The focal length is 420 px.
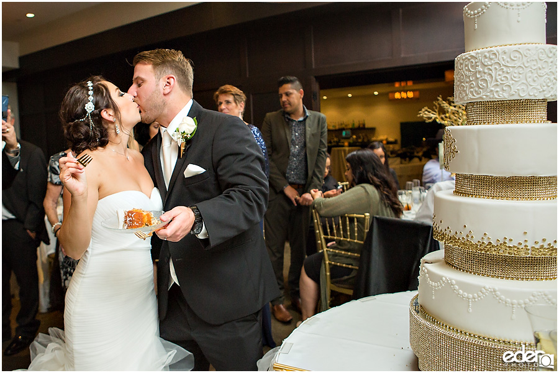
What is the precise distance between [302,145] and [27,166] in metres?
2.09

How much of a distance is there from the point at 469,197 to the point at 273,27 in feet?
15.3

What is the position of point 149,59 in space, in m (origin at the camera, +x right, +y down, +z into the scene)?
(-0.48, -0.47, 1.57)

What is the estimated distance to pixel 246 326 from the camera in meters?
1.64

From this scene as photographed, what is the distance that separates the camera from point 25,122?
8680mm

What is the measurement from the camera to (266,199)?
1.54m

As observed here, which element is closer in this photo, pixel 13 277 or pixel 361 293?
pixel 361 293

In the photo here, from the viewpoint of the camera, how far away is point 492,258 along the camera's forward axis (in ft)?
3.16

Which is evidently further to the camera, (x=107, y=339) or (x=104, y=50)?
(x=104, y=50)

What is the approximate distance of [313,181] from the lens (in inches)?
147

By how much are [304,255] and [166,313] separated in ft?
6.80

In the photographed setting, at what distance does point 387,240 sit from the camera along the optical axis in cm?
229

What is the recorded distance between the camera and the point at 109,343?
1.51 m

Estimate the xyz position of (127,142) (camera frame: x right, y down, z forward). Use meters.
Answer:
(-0.61, -0.17, 1.70)

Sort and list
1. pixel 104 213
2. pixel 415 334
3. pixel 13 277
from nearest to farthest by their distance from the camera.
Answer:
pixel 415 334
pixel 104 213
pixel 13 277

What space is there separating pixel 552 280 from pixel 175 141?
4.08 feet

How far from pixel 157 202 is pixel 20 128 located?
29.1 ft

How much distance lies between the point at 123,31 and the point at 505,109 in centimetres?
494

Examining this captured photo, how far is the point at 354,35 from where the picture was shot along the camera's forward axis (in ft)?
15.7

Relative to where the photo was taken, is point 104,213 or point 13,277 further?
point 13,277

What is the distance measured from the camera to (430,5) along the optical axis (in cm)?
436

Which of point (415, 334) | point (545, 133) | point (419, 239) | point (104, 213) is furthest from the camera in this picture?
point (419, 239)

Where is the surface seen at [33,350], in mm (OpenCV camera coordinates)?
(-1000, 669, 1729)
